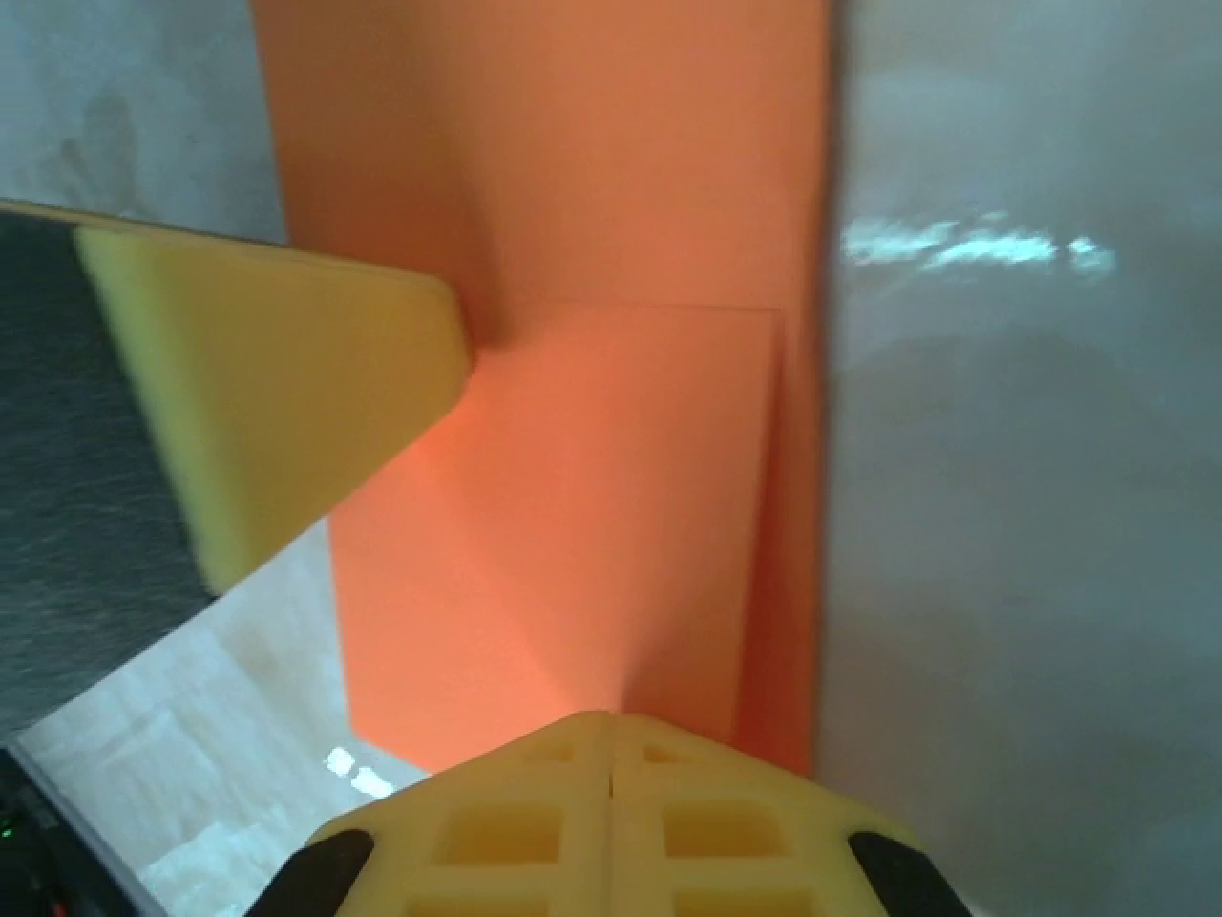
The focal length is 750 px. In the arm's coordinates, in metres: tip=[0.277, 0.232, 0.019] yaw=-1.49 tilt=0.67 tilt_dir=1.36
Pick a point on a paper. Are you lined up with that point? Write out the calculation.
Paper: at (611, 499)
Spot straight below the gripper: (662, 711)
Offset right in the image ~ -0.009 m
Offset up in the image ~ 0.028 m
Image right, in the arm's axes = (cos(yaw), sin(yaw)) = (cos(-1.49), sin(-1.49)) = (0.081, -0.997)
Image up, in the arm's axes = (-sin(yaw), cos(yaw)) = (0.997, 0.081)
Move = offset right * image right + offset up * image up = -0.009 * (0.081, -0.997) + 0.028 * (0.997, 0.081) = (0.027, 0.011) m
Target = tip + move = (0.277, 0.232) + (0.027, 0.011) = (0.304, 0.243) m
Distance to move = sqrt(0.027**2 + 0.011**2) = 0.029 m
Lined up (within 0.02 m)? 0.029 >= 0.02, so no
